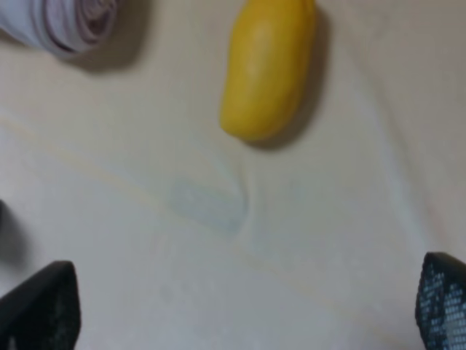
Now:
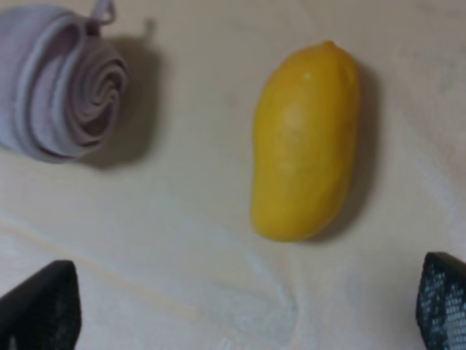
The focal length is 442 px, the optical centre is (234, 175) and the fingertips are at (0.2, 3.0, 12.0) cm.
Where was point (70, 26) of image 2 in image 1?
out of view
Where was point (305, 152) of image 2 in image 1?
[269, 58]
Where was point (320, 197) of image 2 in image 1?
[277, 99]
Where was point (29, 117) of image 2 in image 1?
[46, 2]
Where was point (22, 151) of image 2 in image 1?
[33, 34]
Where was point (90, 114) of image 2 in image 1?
[94, 13]
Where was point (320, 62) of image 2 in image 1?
out of view
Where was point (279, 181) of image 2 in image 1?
[246, 81]
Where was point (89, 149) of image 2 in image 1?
[90, 46]
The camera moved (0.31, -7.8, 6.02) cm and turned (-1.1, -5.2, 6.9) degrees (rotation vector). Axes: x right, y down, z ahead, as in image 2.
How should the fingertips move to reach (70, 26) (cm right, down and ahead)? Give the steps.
In image 1: out of view, so can't triangulate
Depth by eye ≈ 25.9 cm
Right of the camera ≈ -9.5 cm
Down from the camera ≈ -8.6 cm
Offset = (right, down, depth) − fingertips = (-9.5, -8.6, 25.9) − (0.2, 3.0, 12.0) = (-9.7, -11.6, 13.9) cm
If I closed now, would that point be between the fingertips? no
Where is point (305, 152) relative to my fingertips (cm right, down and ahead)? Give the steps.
In image 1: (269, 58)
Lens distortion: small
With the camera's turn undone = (269, 58) rotated by (1.1, 5.2, -6.9) degrees = (295, 42)
Parallax in y = 42 − 152 = -110 px
Pixels from centre = 42 − 175 = -133 px
Depth = (focal length × move down − pixels from centre × move ahead) / parallax = (442 × (-7.8) − (-133) × 6.02) / (-110) = (-3447.6 − (-800.66)) / (-110) = -2646.94 / (-110) = 24.1 cm
Right of the camera = (x − centre x) × depth / focal length = (305 − 234) × 24.1 / 442 = 3.9 cm
Down from the camera = (y − centre y) × depth / focal length = (152 − 175) × 24.1 / 442 = -1.3 cm
Offset = (right, down, depth) − fingertips = (3.9, -1.3, 24.1) − (0.2, 3.0, 12.0) = (3.7, -4.3, 12.1) cm
If I closed now, would that point be between the fingertips? no
